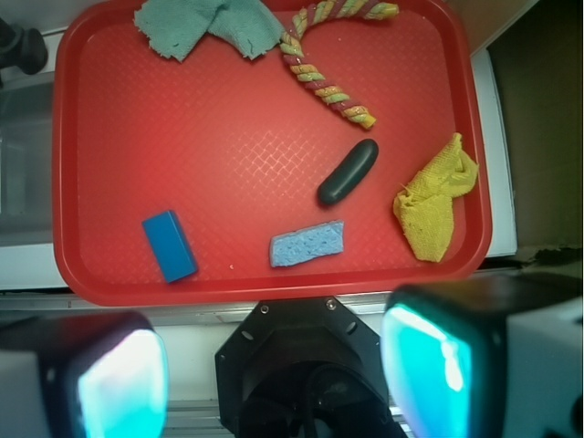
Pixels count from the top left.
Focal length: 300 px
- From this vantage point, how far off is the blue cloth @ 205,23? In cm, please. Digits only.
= 27.3
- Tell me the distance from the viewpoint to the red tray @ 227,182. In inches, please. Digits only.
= 10.8
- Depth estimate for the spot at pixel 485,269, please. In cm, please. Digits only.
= 28.5
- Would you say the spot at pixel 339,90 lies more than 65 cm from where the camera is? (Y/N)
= N
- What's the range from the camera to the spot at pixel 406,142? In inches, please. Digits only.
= 11.1
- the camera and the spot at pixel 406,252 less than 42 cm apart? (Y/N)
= Y
